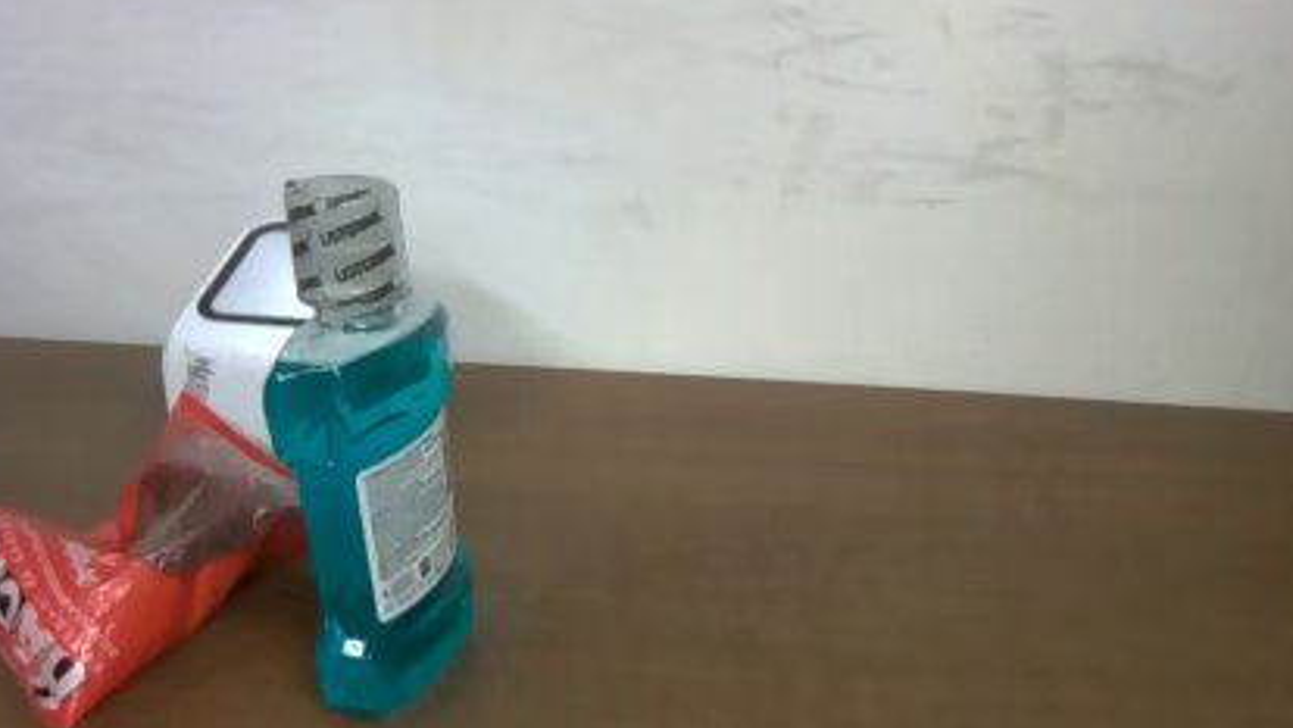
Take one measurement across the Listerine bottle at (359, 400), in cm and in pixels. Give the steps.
True size ≈ 17.7 cm
Endpoints: (337, 175), (390, 710)
Size in pixels = sqrt((390 - 337)^2 + (710 - 175)^2) = 538 px
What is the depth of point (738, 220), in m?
0.590
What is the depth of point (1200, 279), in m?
0.600
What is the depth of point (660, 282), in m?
0.611
